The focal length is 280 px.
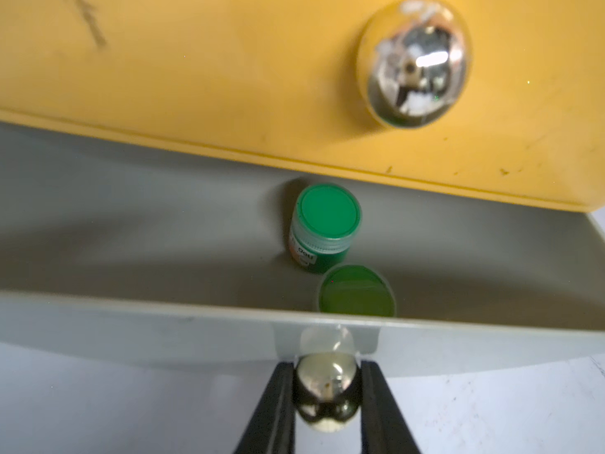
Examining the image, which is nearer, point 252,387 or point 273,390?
point 273,390

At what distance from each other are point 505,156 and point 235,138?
8.0 centimetres

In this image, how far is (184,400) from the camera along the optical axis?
13.7 centimetres

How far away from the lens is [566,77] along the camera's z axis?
2.36 inches

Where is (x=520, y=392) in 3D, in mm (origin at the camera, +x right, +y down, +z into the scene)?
(131, 93, 157)

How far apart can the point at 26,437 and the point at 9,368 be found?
2.9 centimetres

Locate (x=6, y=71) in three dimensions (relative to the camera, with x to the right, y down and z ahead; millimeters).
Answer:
(-64, -32, 66)

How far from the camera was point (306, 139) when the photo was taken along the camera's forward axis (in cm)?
7.6

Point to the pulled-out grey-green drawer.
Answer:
(111,321)

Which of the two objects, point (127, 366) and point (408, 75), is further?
point (127, 366)

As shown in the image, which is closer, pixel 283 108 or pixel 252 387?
pixel 283 108

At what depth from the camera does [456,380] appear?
15.6 cm

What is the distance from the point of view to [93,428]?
5.05 inches

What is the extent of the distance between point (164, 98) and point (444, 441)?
0.183 metres

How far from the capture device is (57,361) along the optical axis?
0.138 meters

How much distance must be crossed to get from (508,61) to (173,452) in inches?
6.84

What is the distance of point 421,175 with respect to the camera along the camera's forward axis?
3.37 inches

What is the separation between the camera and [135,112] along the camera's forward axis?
7.2 cm
